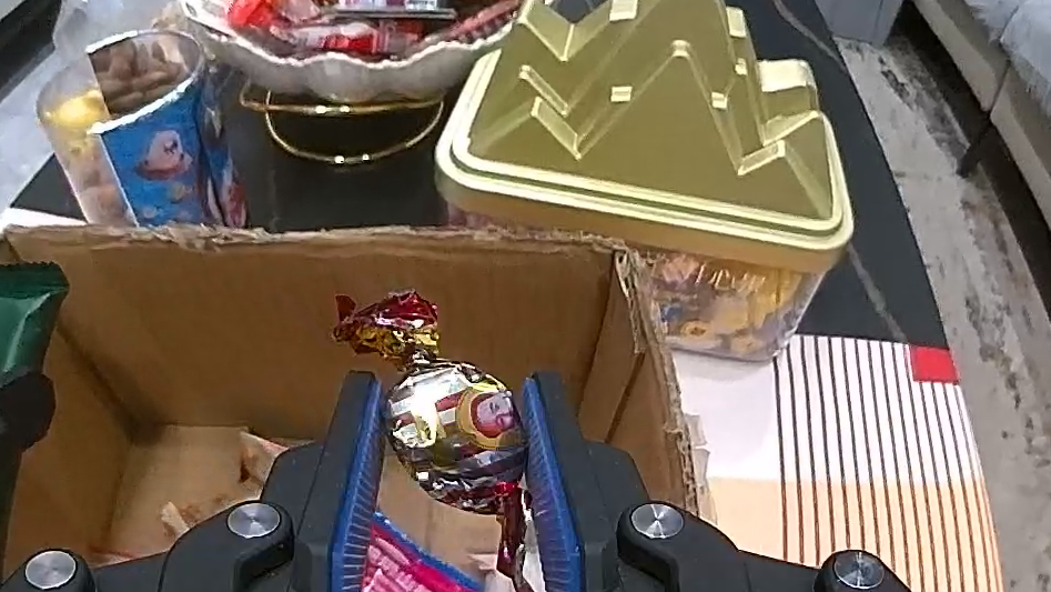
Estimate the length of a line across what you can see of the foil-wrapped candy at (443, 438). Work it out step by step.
True size ≈ 2.2 cm
Edges: (405, 466), (509, 392)
Apparent size = sqrt((509 - 405)^2 + (466 - 392)^2) = 128 px
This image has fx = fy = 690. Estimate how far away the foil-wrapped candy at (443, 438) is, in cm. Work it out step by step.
Distance = focal length * true size / apparent size = 690 * 2.2 / 128 = 11.9 cm
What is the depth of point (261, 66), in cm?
39.5
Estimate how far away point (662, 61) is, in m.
0.285
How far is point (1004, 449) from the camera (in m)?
0.657
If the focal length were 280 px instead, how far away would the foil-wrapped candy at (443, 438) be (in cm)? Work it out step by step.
Distance = focal length * true size / apparent size = 280 * 2.2 / 128 = 4.8 cm
